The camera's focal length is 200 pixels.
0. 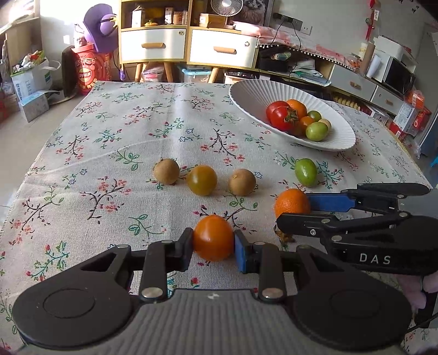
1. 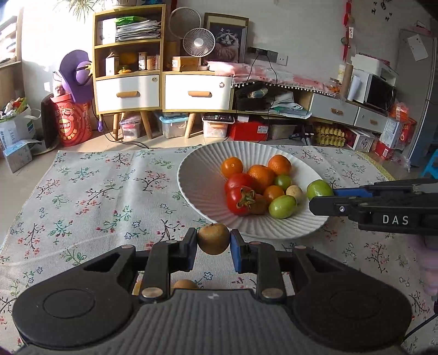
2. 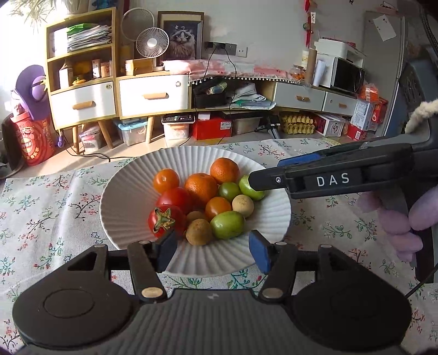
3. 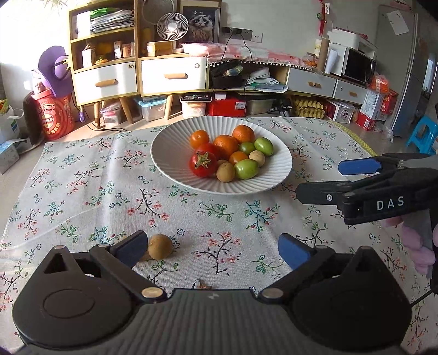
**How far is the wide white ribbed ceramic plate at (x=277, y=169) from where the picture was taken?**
27.4 cm

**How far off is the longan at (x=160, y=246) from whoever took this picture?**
19.2 cm

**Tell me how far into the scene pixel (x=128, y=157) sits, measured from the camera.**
31.6 cm

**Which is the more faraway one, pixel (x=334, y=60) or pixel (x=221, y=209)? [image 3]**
Pixel (x=334, y=60)

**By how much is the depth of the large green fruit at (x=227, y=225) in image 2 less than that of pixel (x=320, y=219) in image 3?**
6.2 cm

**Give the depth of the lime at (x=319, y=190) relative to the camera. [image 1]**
17.6 cm

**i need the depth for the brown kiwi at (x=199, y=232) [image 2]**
17.8 cm

